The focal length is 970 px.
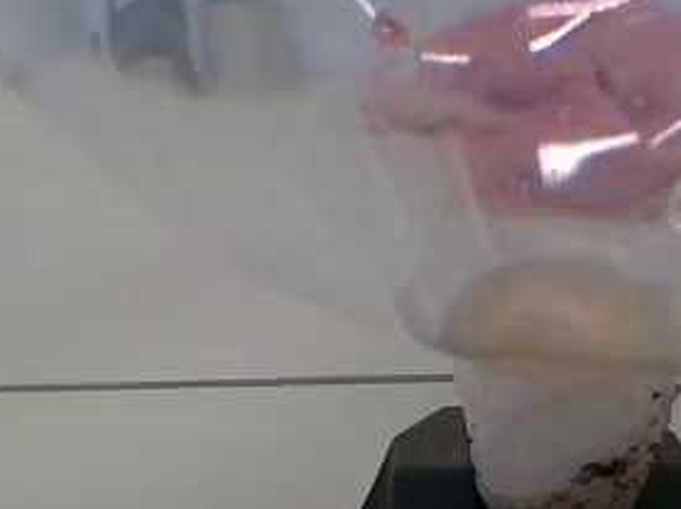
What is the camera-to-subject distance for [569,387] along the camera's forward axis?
0.199ft

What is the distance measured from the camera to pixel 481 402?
6.4 cm

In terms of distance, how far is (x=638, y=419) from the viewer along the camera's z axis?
0.207 ft

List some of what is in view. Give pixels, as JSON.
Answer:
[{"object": "glass stem", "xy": [549, 493]}]

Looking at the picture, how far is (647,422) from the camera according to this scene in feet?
0.209
